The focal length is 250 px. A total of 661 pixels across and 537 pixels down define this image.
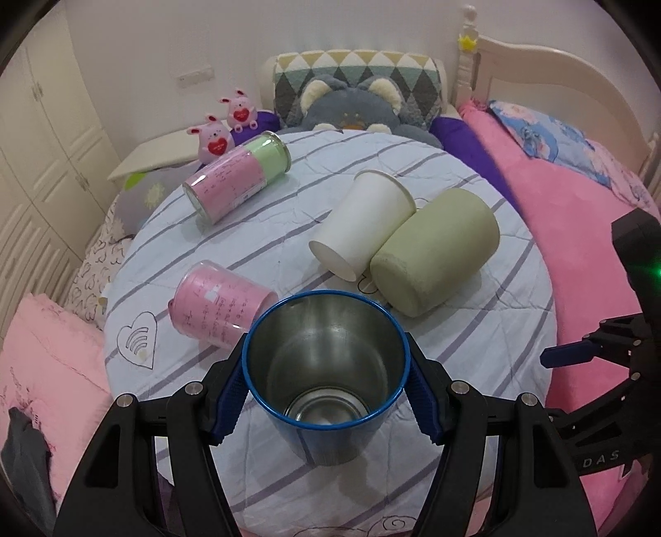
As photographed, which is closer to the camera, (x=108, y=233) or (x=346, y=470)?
(x=346, y=470)

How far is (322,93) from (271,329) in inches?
35.68

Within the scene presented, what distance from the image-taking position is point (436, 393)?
7.2 cm

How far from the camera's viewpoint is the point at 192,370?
192 mm

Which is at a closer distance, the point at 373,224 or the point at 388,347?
the point at 388,347

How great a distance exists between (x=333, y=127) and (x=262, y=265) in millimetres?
707

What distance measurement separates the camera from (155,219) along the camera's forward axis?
0.315 m

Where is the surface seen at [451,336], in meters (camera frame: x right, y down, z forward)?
(0.107, 0.055, 0.192)

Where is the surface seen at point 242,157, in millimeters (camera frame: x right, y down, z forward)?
(-98, -136, 270)

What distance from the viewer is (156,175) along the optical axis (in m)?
0.916

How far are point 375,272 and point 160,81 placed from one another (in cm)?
158.9

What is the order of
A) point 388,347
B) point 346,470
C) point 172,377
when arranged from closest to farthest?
point 388,347, point 346,470, point 172,377

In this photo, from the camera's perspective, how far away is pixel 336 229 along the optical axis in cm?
20.4

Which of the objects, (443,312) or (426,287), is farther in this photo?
(443,312)

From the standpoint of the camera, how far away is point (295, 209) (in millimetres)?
296

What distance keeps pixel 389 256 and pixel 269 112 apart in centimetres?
96.1

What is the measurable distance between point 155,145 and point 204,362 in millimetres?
1548

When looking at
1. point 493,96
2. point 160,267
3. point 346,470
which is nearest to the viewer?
point 346,470

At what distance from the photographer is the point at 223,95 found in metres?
1.011

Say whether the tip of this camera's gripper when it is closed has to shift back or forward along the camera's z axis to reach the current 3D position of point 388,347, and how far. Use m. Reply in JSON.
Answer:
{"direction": "back", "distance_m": 0.021}

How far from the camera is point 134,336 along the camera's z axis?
0.211 meters

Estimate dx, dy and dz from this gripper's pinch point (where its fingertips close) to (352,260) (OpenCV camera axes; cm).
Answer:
(2.1, -4.4, 6.7)

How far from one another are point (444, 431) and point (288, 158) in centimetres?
32.7

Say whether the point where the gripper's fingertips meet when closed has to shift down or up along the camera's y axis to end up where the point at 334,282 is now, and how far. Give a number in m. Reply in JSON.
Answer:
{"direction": "up", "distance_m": 0.025}

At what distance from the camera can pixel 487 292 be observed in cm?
21.1

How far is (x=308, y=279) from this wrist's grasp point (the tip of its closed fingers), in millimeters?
115

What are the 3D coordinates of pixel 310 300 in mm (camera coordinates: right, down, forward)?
(-7, 13, 120)
